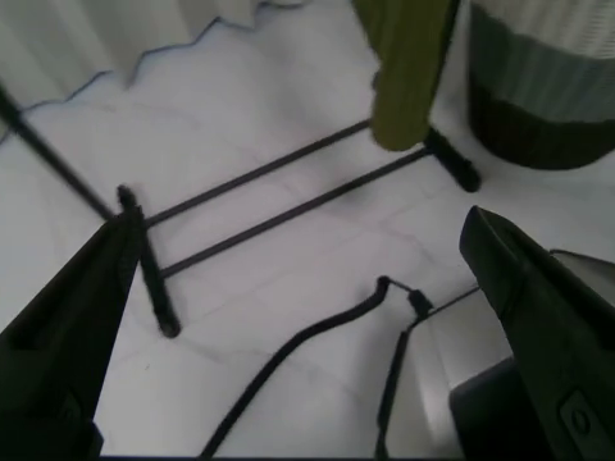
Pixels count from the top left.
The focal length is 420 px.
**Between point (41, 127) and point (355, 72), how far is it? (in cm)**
About 88.7 cm

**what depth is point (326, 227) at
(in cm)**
About 92.1 cm

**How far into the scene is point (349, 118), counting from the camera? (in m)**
About 1.060 m

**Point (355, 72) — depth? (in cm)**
About 113.3 cm

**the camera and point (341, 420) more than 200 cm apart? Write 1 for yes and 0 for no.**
0

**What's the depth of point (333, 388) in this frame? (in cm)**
About 76.4 cm

